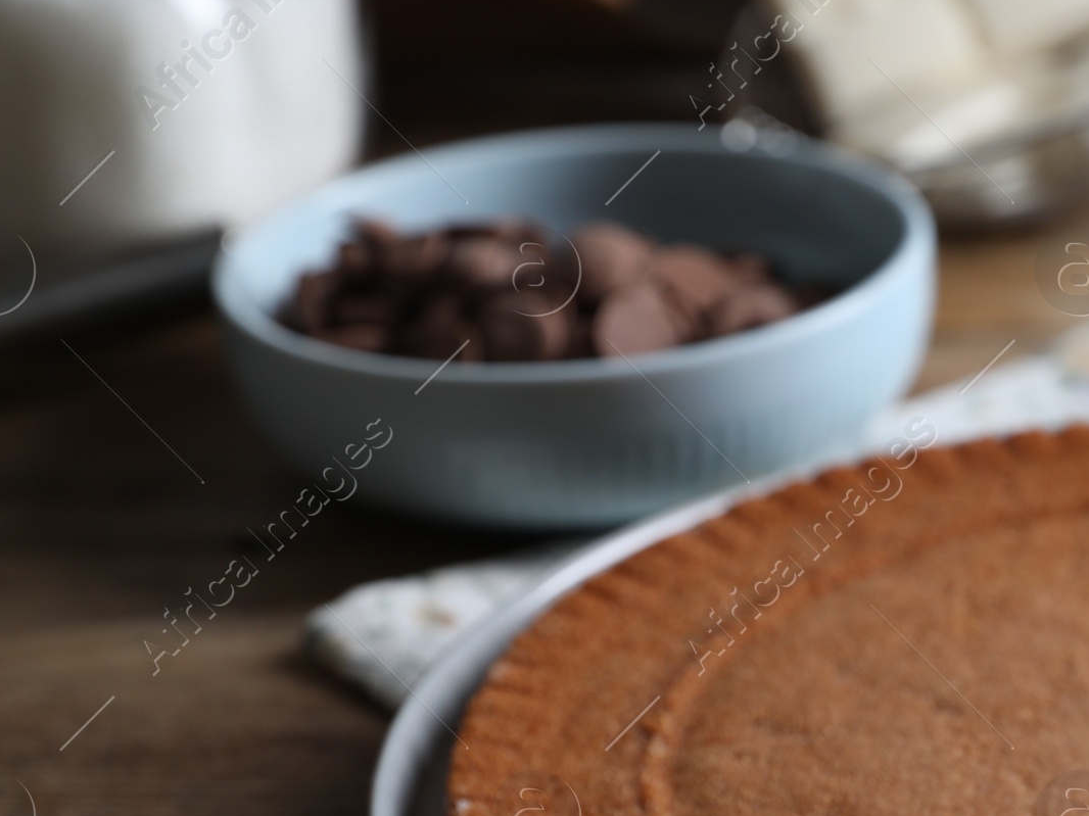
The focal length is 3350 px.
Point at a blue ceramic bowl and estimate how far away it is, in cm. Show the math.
Location: (597, 402)
Opposite edges: (234, 373), (930, 284)
Apparent size = √((930 − 234)² + (373 − 284)²) = 702 px
True size ≈ 13.8 cm
Depth = focal length × true size ÷ apparent size = 3350 × 13.8 ÷ 702 = 65.9 cm
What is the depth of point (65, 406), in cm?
74.6
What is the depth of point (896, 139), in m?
0.779
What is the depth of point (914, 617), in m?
0.595
